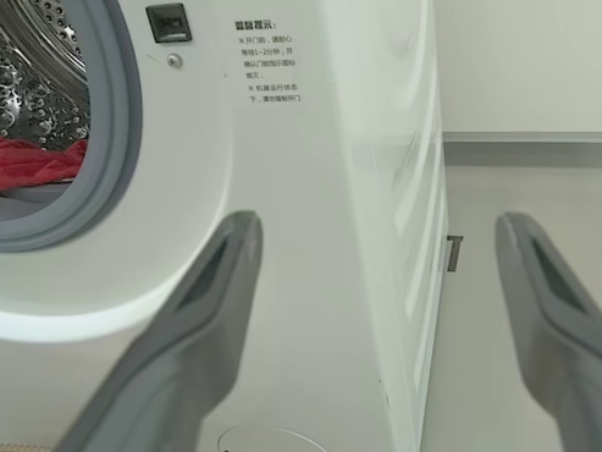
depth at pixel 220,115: 33.6cm
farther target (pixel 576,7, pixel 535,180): pixel 535,180
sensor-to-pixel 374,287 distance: 38.3cm
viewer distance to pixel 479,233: 85.9cm
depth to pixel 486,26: 83.9cm
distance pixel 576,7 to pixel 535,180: 27.5cm
